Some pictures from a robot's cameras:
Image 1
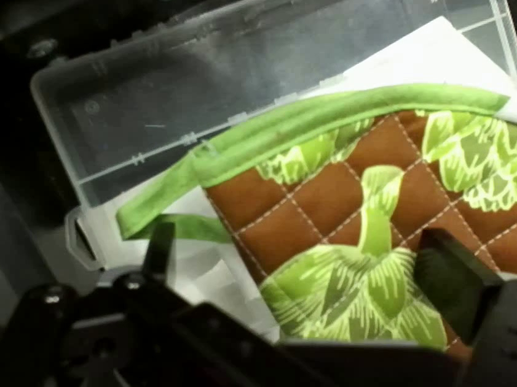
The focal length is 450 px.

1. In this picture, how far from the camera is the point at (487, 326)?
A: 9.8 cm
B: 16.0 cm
A: 9.8 cm
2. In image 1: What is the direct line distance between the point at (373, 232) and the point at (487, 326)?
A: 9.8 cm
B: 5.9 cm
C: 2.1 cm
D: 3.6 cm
B: 5.9 cm
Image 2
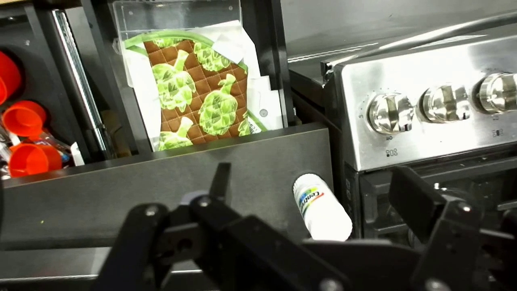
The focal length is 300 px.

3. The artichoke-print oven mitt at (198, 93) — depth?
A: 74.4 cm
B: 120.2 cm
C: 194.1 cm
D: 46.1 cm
D: 46.1 cm
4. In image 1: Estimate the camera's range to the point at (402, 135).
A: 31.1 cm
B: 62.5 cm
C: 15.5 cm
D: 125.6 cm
C: 15.5 cm
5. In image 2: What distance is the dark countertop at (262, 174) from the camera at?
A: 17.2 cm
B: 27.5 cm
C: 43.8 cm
C: 43.8 cm
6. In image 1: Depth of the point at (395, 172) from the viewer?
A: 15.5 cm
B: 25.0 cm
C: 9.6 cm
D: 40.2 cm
A: 15.5 cm
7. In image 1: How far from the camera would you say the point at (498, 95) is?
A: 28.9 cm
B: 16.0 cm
B: 16.0 cm
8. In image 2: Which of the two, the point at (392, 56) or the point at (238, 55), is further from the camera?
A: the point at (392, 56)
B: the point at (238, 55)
B: the point at (238, 55)
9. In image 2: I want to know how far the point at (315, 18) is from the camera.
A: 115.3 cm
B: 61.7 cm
A: 115.3 cm
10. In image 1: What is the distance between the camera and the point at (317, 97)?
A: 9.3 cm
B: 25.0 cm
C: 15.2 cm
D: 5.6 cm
C: 15.2 cm
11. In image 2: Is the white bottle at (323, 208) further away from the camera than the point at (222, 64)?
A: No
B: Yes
A: No
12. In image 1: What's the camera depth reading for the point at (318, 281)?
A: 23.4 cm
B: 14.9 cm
B: 14.9 cm
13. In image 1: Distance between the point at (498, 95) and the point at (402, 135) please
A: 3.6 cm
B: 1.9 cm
A: 3.6 cm
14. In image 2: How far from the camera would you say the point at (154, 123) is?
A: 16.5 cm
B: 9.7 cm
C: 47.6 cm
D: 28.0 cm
C: 47.6 cm
